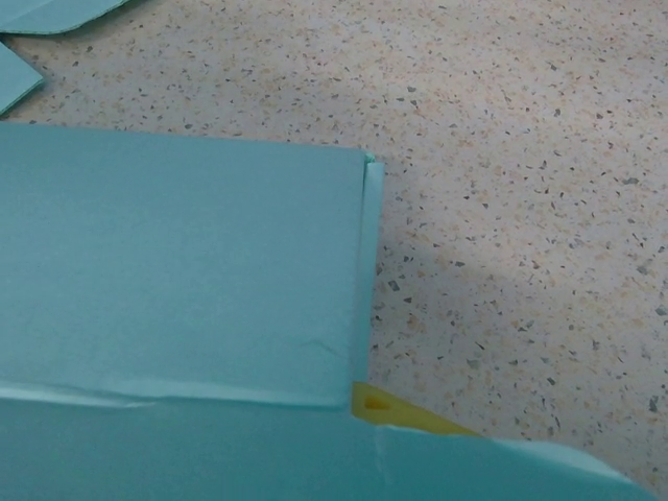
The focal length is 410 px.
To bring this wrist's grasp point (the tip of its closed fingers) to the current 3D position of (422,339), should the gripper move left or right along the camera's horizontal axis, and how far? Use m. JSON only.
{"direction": "right", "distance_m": 0.030}

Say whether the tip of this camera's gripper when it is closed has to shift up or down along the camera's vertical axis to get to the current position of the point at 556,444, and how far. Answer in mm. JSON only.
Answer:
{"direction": "down", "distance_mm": 28}

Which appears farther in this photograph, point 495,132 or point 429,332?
point 495,132

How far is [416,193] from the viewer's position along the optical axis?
0.580 feet

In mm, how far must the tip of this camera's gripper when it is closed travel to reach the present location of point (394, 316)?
64

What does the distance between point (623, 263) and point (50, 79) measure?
27.9cm

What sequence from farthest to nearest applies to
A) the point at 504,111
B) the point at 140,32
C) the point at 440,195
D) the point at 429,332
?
the point at 140,32
the point at 504,111
the point at 440,195
the point at 429,332

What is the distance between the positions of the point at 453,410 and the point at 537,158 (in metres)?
0.12

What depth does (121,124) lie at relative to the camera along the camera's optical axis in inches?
7.56

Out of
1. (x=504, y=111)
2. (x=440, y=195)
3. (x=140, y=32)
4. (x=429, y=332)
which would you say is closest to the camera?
(x=429, y=332)

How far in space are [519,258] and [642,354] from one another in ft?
0.18

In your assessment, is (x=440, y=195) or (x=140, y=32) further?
(x=140, y=32)

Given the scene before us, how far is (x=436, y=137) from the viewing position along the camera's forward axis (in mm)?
191

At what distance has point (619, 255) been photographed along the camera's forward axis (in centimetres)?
16.5

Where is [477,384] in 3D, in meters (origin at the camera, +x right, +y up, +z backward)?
(0.050, -0.046, -0.143)

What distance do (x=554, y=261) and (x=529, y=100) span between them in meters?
0.09

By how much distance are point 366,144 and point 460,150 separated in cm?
4.3

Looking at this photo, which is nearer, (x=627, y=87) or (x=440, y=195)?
(x=440, y=195)

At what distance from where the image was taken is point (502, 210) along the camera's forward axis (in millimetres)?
174

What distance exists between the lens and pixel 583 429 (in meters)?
0.14

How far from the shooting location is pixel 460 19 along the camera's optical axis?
0.748ft

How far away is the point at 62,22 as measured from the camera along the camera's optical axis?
21.0cm

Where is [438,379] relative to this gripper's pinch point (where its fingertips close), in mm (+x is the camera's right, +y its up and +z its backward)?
(35, -9, -50)

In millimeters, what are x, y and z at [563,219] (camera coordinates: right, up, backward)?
(97, 15, -172)

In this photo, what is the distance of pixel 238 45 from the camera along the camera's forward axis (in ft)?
0.71

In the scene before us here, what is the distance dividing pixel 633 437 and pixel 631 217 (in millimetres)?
90

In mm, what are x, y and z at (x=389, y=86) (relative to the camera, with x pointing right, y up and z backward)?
(27, 85, -204)
